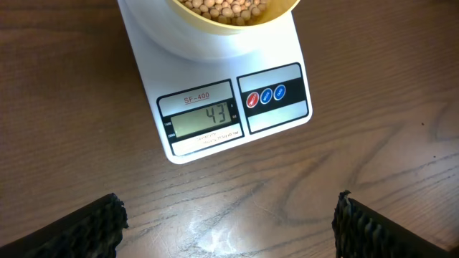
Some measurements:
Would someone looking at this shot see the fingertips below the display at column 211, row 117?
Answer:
yes
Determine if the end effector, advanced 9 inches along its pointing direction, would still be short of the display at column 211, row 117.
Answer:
no
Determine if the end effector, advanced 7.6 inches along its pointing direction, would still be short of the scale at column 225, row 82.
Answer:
no
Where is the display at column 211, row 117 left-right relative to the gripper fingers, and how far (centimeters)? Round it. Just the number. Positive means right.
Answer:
-2
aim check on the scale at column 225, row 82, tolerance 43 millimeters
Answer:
yes
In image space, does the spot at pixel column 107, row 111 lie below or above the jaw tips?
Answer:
above
